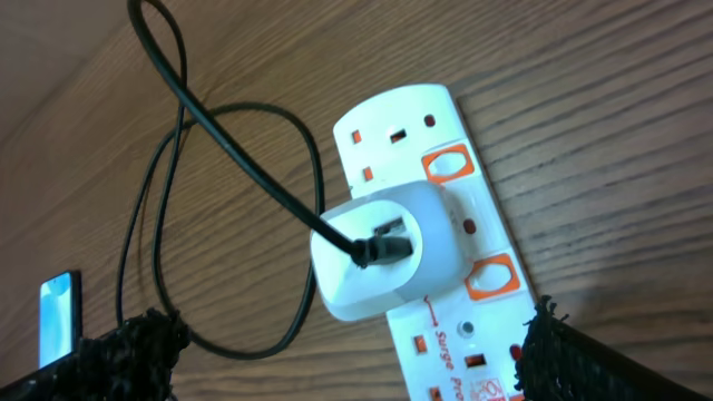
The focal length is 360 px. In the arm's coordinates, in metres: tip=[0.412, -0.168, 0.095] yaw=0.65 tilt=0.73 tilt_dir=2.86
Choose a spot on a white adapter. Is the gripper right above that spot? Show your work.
White adapter: pixel (409, 211)
Where the gripper would land: (437, 297)
Offset right in the picture ≈ -0.001 m
Offset up in the picture ≈ 0.037 m
Picture right, in the arm's axes = (cos(yaw), sin(yaw)) = (cos(0.65), sin(0.65)) = (0.796, 0.605)
Picture up, in the arm's axes = (-sin(yaw), cos(yaw)) = (-0.605, 0.796)
Move = offset right × picture right + offset up × picture up = -0.001 × (0.796, 0.605) + 0.037 × (-0.605, 0.796) = (-0.023, 0.029) m
New position = tip + move = (0.412, -0.168) + (-0.023, 0.029) = (0.389, -0.139) m
Length of the move = √((-0.023)² + 0.029²) = 0.037 m
Lined up (within 0.02 m)? 0.037 ≥ 0.02, so no
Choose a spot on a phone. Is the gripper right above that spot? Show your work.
Phone: pixel (60, 290)
Where the gripper would land: (437, 297)
Offset right in the picture ≈ -0.418 m
Offset up in the picture ≈ -0.025 m
Picture right, in the arm's axes = (cos(yaw), sin(yaw)) = (cos(0.65), sin(0.65)) = (0.796, 0.605)
Picture up, in the arm's axes = (-sin(yaw), cos(yaw)) = (-0.605, 0.796)
Move = offset right × picture right + offset up × picture up = -0.418 × (0.796, 0.605) + (-0.025) × (-0.605, 0.796) = (-0.318, -0.273) m
New position = tip + move = (0.412, -0.168) + (-0.318, -0.273) = (0.094, -0.441) m
Length of the move = √((-0.318)² + (-0.273)²) = 0.419 m
Lined up (within 0.02 m)? 0.419 ≥ 0.02, so no
